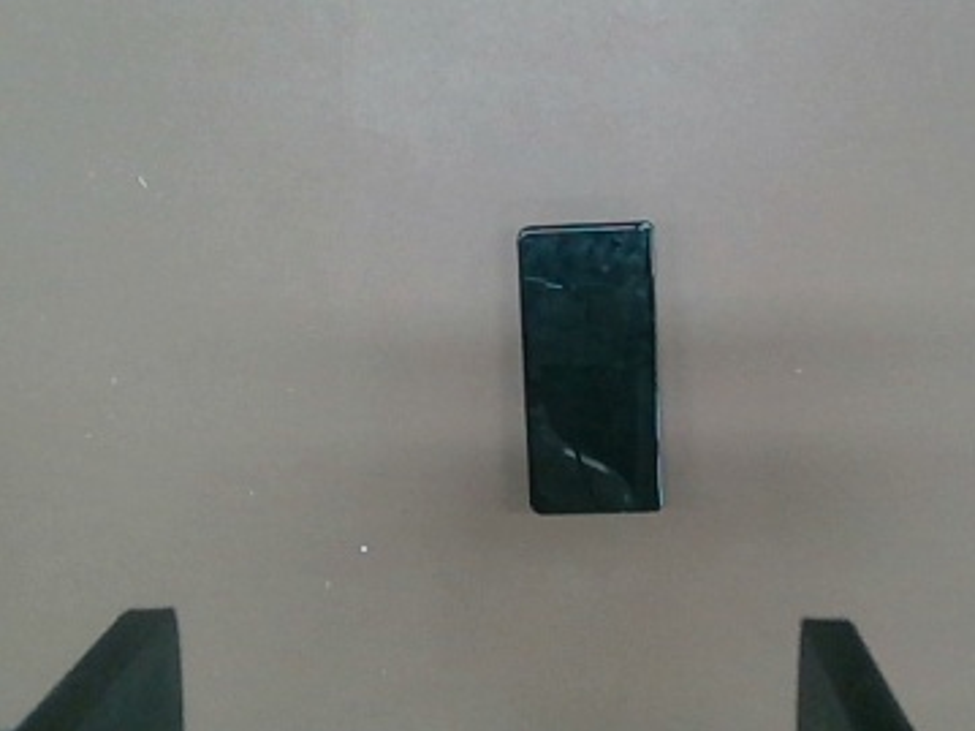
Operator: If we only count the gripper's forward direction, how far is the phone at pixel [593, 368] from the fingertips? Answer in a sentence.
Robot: Measured along the approach axis, the fingertips are short of the phone at pixel [593, 368] by 394 mm.
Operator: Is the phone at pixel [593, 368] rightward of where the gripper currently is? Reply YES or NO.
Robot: YES
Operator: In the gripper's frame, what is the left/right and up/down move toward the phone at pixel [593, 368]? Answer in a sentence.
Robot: To center the phone at pixel [593, 368] on the tool axis, the gripper moves 27 mm to the right and 44 mm down.
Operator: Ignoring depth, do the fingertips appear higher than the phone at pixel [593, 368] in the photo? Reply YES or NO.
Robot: NO.
